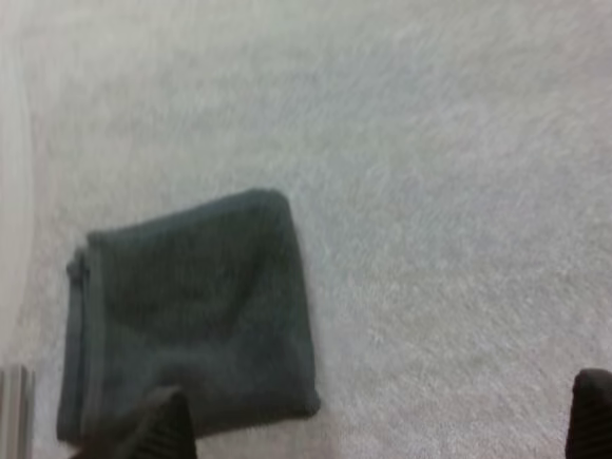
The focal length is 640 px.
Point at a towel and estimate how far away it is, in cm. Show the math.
Position in the image: (188, 301)
Endpoints: (67, 334), (306, 302)
Size in pixels = sqrt((306 - 67)^2 + (334 - 302)^2) = 241 px
Real size ≈ 14.7 cm
Distance = focal length * real size / size in pixels = 640 * 14.7 / 241 = 39.0 cm
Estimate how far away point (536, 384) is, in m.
0.392
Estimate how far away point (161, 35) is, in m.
0.539
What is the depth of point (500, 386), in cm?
39.3
